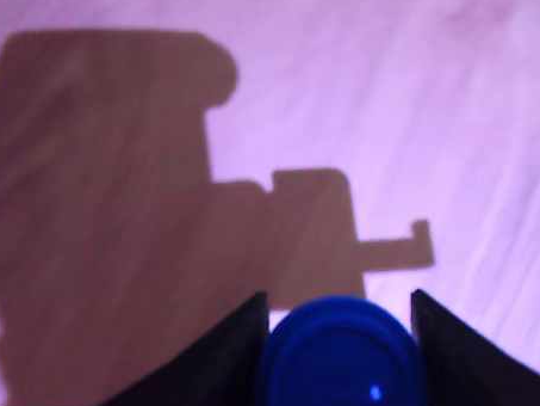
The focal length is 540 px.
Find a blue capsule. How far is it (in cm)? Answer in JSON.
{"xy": [342, 380], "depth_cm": 10.0}
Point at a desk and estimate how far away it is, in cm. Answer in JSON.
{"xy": [503, 78], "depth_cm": 23.6}
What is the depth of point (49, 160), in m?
0.21
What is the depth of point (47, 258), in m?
0.21
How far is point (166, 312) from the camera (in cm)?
20.9
